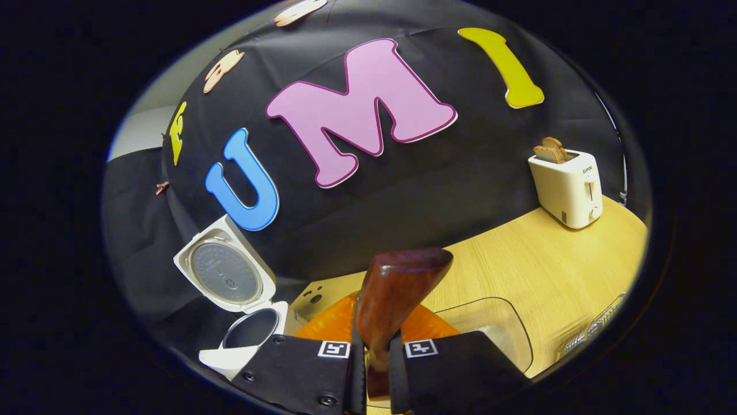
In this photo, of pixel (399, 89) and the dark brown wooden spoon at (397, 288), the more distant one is pixel (399, 89).
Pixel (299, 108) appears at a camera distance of 336 mm.
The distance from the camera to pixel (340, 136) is 369 mm.
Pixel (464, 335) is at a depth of 63 mm.
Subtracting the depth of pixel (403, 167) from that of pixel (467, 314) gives -133 mm.
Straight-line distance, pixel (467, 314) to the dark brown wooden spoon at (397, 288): 322 mm.
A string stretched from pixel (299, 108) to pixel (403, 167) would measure 284 mm.
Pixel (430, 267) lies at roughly 62 mm from the camera.
